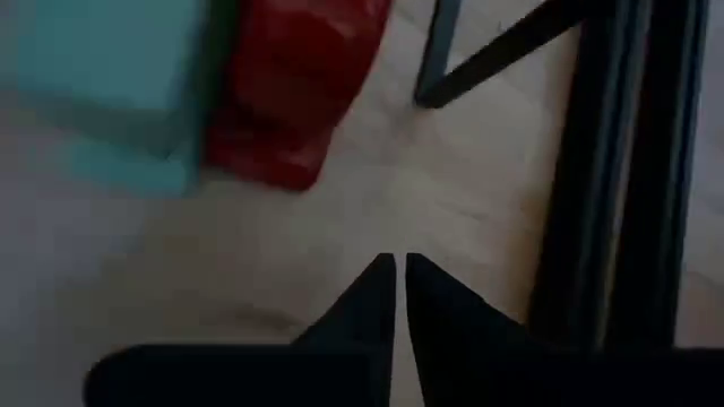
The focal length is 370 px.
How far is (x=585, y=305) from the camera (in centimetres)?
16.1

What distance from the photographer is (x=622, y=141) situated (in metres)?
0.182

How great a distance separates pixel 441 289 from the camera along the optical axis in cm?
7.8

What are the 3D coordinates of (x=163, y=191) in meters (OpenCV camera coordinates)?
(-0.062, -0.004, 0.112)

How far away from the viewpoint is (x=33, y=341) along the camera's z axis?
0.095 meters

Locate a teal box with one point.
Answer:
[103, 68]

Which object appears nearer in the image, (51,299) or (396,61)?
(51,299)

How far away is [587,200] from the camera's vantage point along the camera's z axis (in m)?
0.171

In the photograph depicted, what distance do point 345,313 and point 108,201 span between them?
8.4 centimetres

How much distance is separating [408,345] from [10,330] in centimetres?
11.7

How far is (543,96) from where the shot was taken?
0.587 feet

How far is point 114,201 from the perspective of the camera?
0.350 ft

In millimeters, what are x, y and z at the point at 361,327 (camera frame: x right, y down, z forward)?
(0, 21, 63)

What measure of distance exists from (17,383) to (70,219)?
43mm

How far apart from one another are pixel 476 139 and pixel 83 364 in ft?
0.514

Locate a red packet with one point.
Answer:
(295, 91)

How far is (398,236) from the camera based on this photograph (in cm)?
13.8
